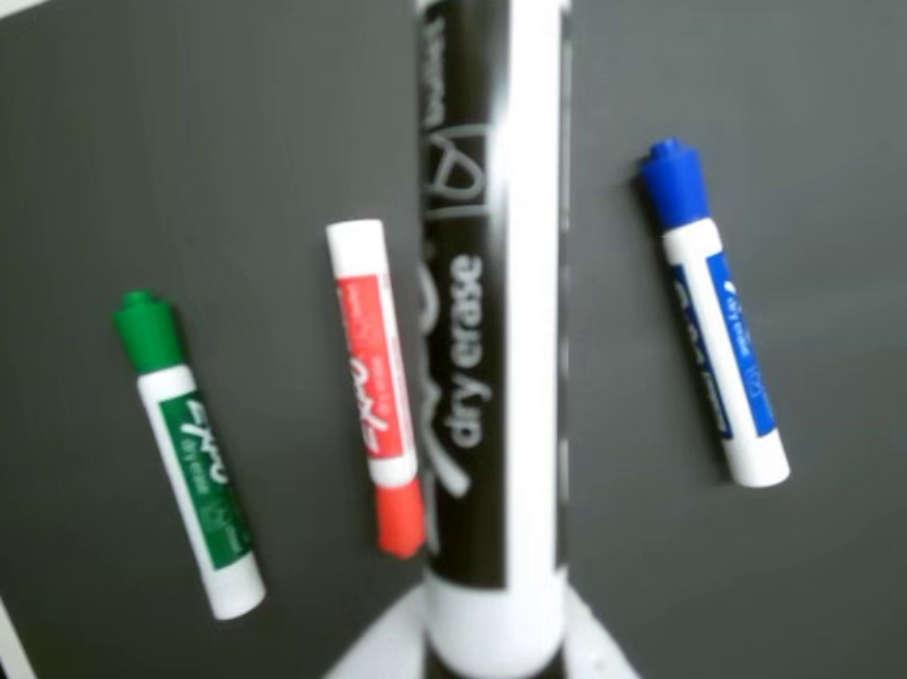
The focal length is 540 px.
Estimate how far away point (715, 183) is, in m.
0.191
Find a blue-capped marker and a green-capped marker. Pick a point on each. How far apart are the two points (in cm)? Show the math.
Blue-capped marker: at (712, 337), depth: about 17.9 cm
Green-capped marker: at (191, 451), depth: about 19.5 cm
Gap in the image plane: about 18.5 cm
Depth gap = 19.5 - 17.9 = 1.6 cm
Total distance = sqrt(gap in the image plane^2 + depth gap^2) = sqrt(18.5^2 + 1.6^2) = 18.6 cm
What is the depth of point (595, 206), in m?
0.193
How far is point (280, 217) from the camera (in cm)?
19.8
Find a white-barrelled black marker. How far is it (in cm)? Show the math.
Position in the image: (494, 328)
Edge pixels: (422, 312), (558, 312)
Span in the image = 558 - 422 = 136 px
Physical span: about 1.6 cm
Depth = focal length * physical span / span in the image = 540 * 1.6 / 136 = 6.4 cm
